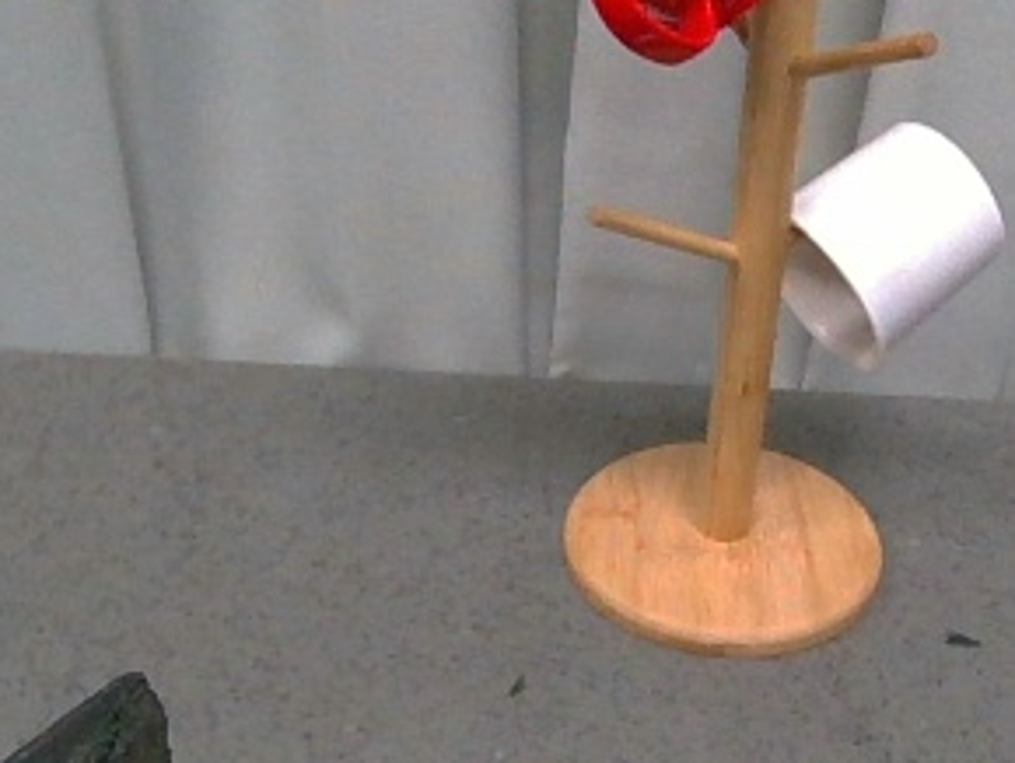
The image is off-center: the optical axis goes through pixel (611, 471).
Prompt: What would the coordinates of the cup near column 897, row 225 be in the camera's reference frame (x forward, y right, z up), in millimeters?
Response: 495, 102, 87

